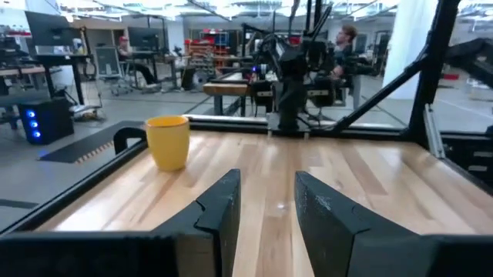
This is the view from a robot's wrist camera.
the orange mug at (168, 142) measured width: 8cm.
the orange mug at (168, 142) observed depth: 49cm.
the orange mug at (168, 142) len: 12cm.
